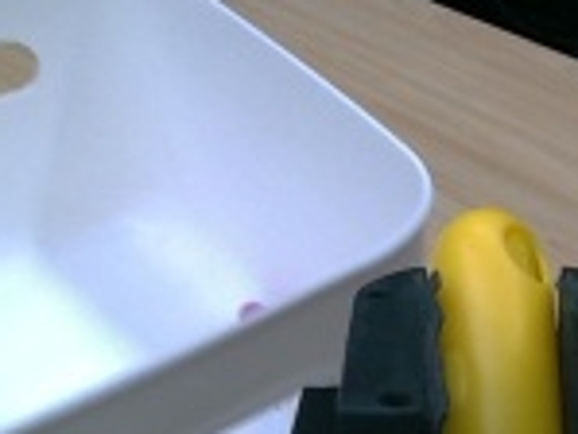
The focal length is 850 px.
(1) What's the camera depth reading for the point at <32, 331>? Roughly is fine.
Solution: Approximately 41 cm
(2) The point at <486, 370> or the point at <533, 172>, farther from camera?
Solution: The point at <533, 172>
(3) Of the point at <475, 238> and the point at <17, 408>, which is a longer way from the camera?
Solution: The point at <17, 408>
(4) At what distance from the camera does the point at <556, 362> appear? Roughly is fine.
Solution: Approximately 9 cm
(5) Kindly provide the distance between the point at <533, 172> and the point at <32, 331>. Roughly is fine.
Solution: Approximately 28 cm
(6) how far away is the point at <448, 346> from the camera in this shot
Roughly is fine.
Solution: Approximately 9 cm
